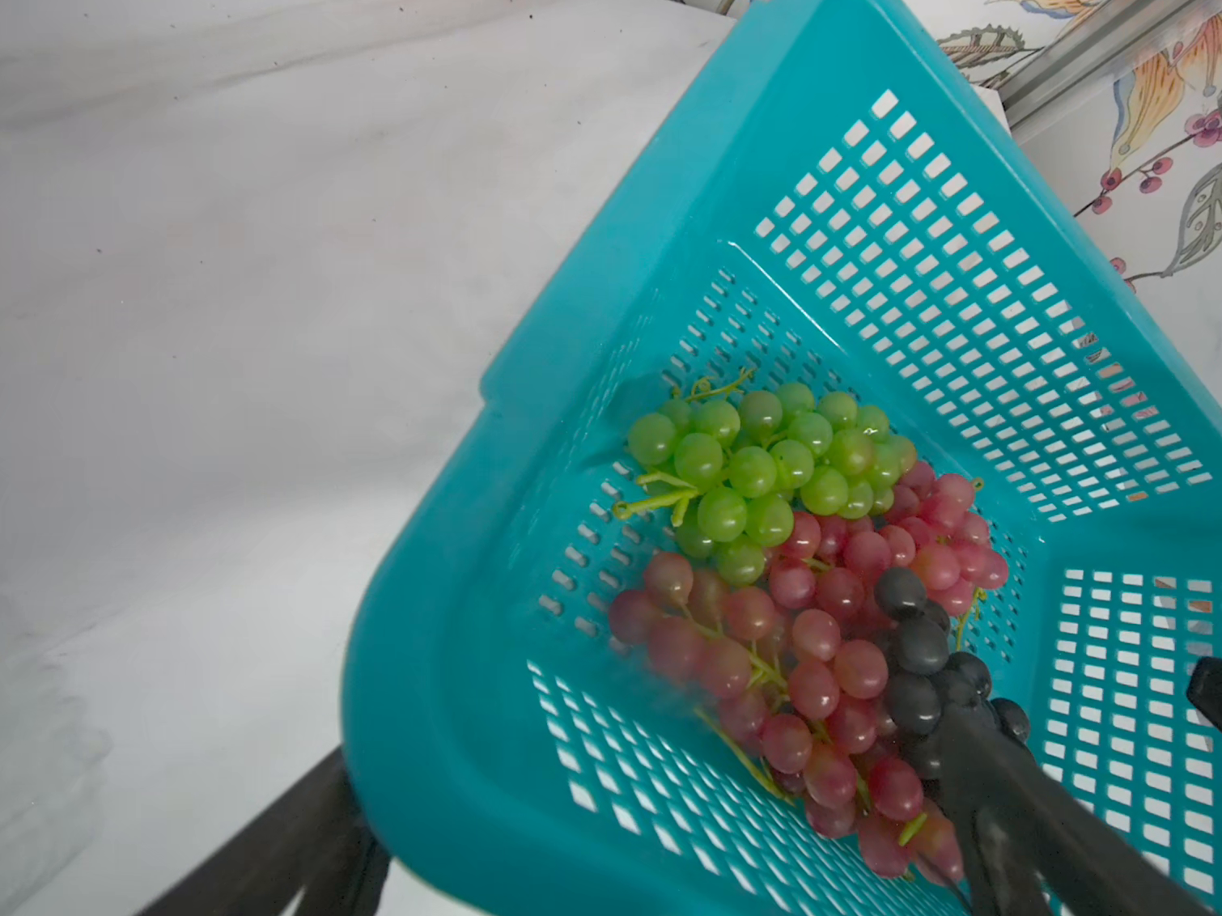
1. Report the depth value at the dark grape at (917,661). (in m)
0.194
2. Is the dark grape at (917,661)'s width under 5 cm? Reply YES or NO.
YES
